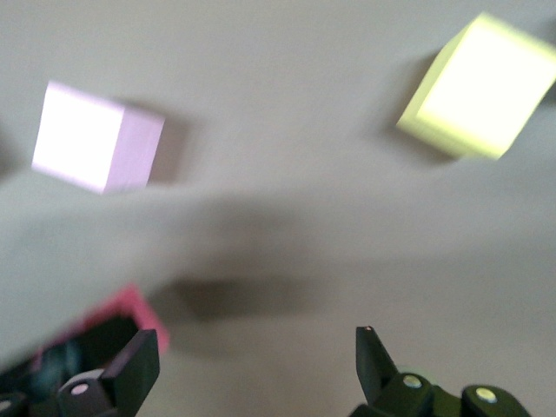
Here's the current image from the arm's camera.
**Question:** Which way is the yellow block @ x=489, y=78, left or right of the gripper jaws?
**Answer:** Right

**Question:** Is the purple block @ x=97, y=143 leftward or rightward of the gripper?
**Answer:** Left

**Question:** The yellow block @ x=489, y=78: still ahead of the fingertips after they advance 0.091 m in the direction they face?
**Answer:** Nope

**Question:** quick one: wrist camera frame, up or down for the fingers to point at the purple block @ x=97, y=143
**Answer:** Up

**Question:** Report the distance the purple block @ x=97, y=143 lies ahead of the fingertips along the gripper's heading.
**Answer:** Approx. 0.069 m

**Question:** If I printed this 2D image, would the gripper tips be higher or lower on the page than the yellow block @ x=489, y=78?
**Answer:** Lower

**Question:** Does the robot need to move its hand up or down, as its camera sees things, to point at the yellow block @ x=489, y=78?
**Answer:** Up

